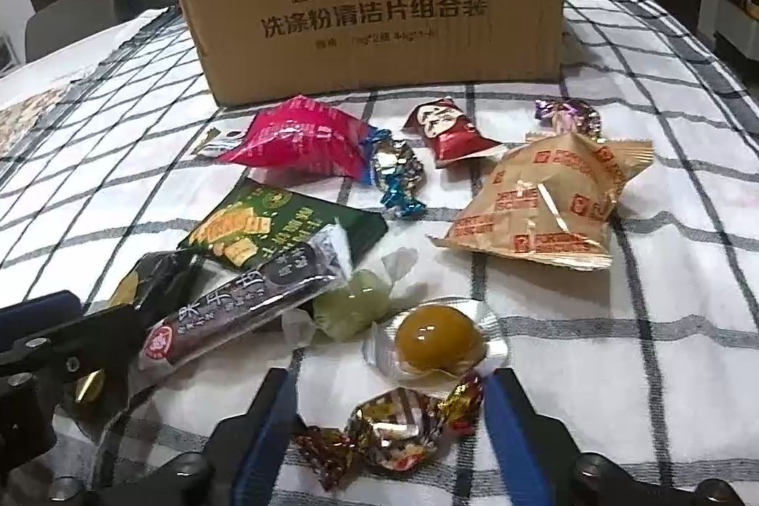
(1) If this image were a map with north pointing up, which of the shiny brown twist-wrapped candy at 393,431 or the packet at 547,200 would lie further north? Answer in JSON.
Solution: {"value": "the packet"}
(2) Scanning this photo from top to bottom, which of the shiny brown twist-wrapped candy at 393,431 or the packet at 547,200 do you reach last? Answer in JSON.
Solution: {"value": "the shiny brown twist-wrapped candy"}
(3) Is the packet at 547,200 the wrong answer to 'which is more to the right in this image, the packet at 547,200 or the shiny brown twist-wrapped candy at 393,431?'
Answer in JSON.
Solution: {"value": "no"}
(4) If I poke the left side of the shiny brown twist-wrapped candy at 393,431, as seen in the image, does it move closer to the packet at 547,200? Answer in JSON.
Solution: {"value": "yes"}
